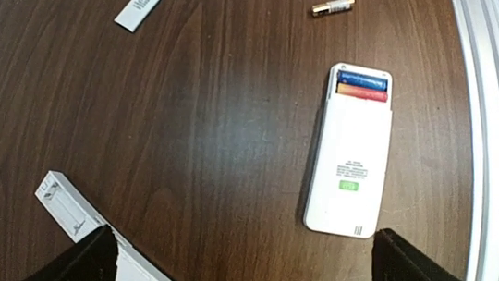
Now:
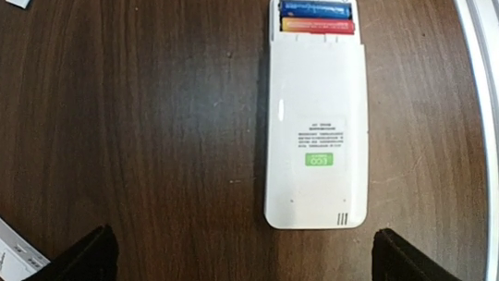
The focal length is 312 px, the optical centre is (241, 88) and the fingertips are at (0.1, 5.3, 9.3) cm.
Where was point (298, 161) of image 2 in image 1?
[334, 185]
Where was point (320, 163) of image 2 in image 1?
[349, 188]
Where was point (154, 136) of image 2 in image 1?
[232, 152]
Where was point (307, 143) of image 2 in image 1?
[342, 173]
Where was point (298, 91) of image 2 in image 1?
[341, 137]
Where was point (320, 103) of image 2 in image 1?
[355, 147]
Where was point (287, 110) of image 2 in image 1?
[332, 148]
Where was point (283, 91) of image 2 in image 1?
[331, 135]
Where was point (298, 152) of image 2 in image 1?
[335, 178]
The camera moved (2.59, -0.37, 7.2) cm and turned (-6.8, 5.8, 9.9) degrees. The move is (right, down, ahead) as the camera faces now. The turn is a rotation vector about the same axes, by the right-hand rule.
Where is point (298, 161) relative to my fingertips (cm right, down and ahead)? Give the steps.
Same point in image 1: (334, 185)
Lens distortion: too large to triangulate
Estimated depth ≈ 15.6 cm
Right of the camera ≈ 2.9 cm
Down from the camera ≈ 3.8 cm
Offset = (right, down, depth) - fingertips = (2.9, 3.8, 15.6) - (0.1, 5.3, 9.3) = (2.8, -1.5, 6.3) cm
Between the fingers? no
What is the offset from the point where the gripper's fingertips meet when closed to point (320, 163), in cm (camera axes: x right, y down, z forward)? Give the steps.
Same point in image 1: (349, 188)
Lens distortion: too large to triangulate
Estimated depth ≈ 15.5 cm
Right of the camera ≈ 4.1 cm
Down from the camera ≈ 3.9 cm
Offset = (right, down, depth) - fingertips = (4.1, 3.9, 15.5) - (0.1, 5.3, 9.3) = (4.0, -1.4, 6.2) cm
Between the fingers? no
